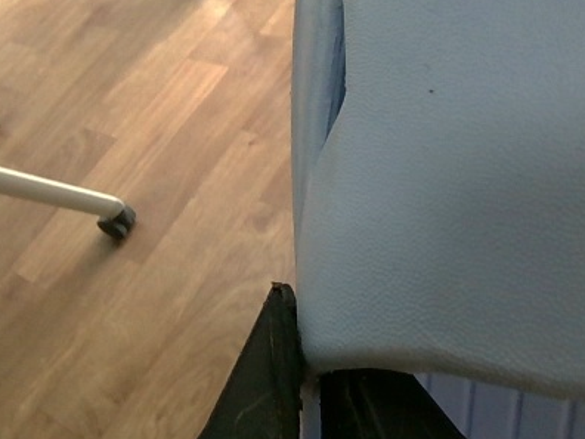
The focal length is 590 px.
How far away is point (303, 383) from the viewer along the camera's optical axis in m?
0.086

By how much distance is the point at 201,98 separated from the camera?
3.427ft

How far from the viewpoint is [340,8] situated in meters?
0.091

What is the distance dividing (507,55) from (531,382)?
38 millimetres

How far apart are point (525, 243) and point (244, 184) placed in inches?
33.26

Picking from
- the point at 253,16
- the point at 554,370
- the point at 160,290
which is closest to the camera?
the point at 554,370

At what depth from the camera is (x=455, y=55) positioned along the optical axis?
0.243ft

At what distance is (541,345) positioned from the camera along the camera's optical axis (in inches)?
2.58

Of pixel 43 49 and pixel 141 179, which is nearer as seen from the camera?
pixel 141 179

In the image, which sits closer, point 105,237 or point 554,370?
point 554,370

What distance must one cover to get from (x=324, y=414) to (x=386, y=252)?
0.025 m

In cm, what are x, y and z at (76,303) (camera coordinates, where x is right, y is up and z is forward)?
(-31.5, -12.2, 84.7)

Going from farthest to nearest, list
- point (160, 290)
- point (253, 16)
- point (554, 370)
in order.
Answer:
point (253, 16)
point (160, 290)
point (554, 370)

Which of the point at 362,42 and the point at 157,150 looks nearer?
the point at 362,42

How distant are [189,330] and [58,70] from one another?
72.6 cm

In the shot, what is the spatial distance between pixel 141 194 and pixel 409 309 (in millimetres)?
912

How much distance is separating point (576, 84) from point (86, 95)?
1.173m

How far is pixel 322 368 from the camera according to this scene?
80mm

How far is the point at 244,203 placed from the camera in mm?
882

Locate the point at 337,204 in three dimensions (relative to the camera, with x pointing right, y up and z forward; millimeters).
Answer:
(6, 2, 77)

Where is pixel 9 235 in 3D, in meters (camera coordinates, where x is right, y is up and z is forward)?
(-0.475, -0.028, 0.959)

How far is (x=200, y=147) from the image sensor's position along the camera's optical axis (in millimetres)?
975

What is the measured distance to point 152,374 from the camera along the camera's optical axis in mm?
752
